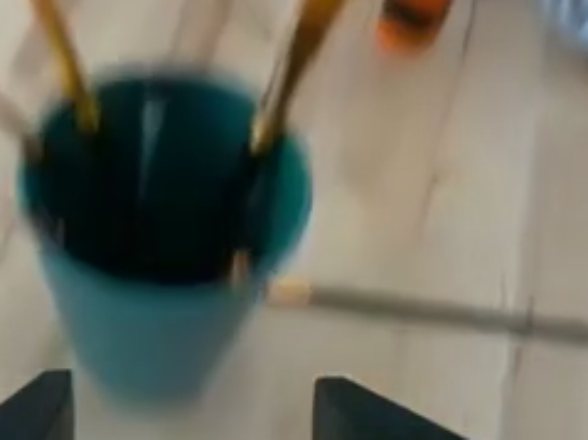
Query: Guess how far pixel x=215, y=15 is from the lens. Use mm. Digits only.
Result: 440
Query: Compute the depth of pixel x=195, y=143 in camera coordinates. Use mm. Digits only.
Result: 266
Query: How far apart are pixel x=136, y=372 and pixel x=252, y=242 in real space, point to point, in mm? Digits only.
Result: 62
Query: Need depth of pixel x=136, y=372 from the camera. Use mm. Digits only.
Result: 274
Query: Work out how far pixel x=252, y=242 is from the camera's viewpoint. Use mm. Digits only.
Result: 264
